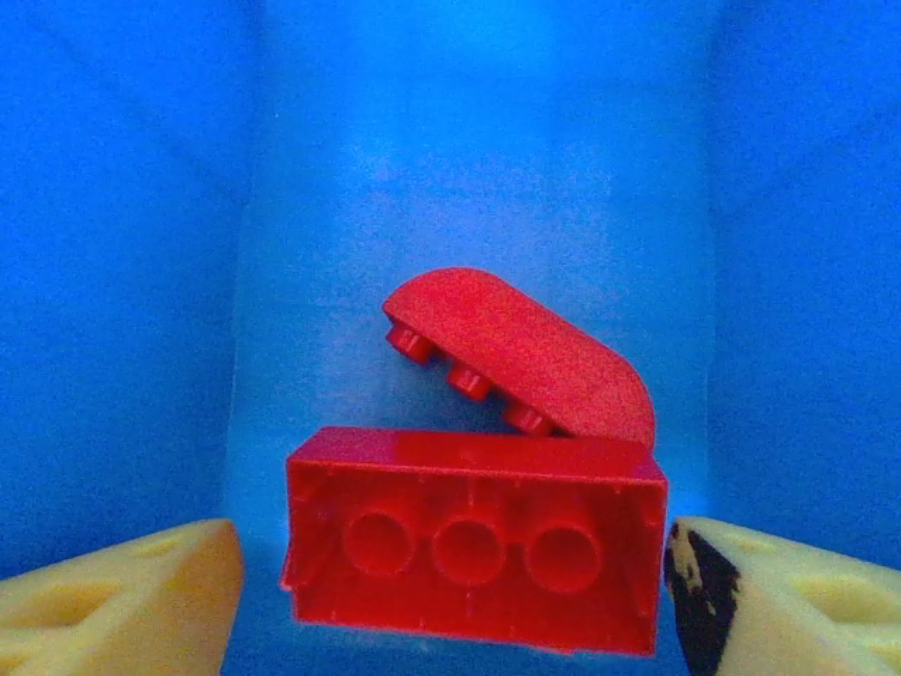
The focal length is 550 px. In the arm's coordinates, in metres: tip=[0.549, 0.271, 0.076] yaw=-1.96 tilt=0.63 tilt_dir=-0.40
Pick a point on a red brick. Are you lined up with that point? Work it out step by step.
Red brick: at (472, 542)
Going straight down, the gripper lands at: (452, 548)
Gap right in the picture ~ 0.004 m
Gap up in the picture ~ 0.001 m
Picture right, in the arm's axes = (cos(yaw), sin(yaw)) = (cos(-1.96), sin(-1.96)) = (-0.379, -0.925)
Picture up, in the arm's axes = (-sin(yaw), cos(yaw)) = (0.925, -0.379)
Move = gap right * picture right + gap up * picture up = 0.004 * (-0.379, -0.925) + 0.001 * (0.925, -0.379) = (-0.001, -0.004) m
New position = tip + move = (0.549, 0.271) + (-0.001, -0.004) = (0.548, 0.267) m
Distance to move = sqrt((-0.001)**2 + (-0.004)**2) = 0.004 m
Lined up (within 0.02 m)? 0.004 < 0.02, so yes
